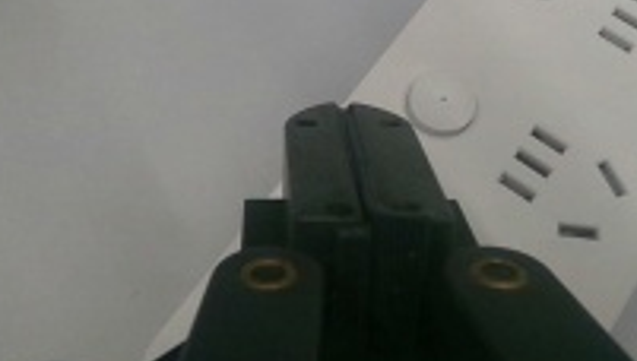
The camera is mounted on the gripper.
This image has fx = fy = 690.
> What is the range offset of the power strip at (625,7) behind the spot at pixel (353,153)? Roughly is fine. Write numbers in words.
Six centimetres.
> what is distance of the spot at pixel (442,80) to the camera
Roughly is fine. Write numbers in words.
Fifteen centimetres.
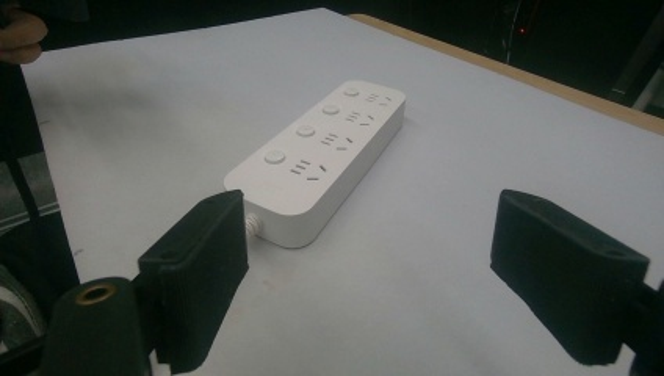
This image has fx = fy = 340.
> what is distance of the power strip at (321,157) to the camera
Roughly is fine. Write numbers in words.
Twenty-five centimetres.
